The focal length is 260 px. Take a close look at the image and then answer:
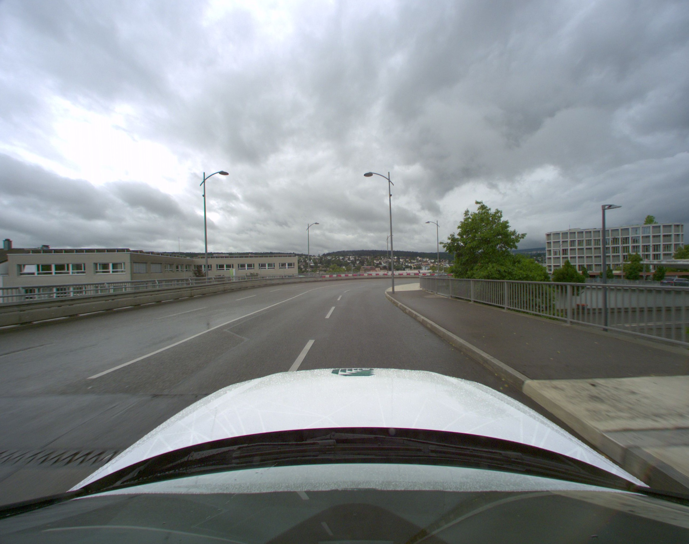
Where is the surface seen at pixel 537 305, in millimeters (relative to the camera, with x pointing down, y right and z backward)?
(5680, 30858, -42231)

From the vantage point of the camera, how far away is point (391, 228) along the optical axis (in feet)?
60.2

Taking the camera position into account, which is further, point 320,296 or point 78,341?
point 320,296

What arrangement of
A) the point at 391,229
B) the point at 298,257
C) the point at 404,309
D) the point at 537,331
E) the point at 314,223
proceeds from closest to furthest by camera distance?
the point at 537,331 < the point at 404,309 < the point at 391,229 < the point at 314,223 < the point at 298,257

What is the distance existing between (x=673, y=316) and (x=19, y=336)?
14224mm

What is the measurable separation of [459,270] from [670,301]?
32.5ft

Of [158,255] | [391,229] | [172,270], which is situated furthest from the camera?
[172,270]

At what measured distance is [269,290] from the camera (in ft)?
73.9

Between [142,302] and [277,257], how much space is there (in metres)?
55.0

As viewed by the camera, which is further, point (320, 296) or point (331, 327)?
point (320, 296)

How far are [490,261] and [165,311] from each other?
53.2 feet

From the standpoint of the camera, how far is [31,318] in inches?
319

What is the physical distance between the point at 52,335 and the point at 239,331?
5.04 metres

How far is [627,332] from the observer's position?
2903cm

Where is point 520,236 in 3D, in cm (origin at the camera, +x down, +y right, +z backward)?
(-168, 856, -1286)

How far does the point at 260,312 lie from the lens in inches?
403

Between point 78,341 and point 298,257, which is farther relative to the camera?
point 298,257

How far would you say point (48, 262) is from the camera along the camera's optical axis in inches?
1417

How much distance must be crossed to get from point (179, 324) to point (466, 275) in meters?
12.8

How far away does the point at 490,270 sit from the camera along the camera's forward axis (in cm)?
1170

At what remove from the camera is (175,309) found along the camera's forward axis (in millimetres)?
11566

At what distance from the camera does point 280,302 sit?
13.5 metres

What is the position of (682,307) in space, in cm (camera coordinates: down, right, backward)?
(57, 523, -405)
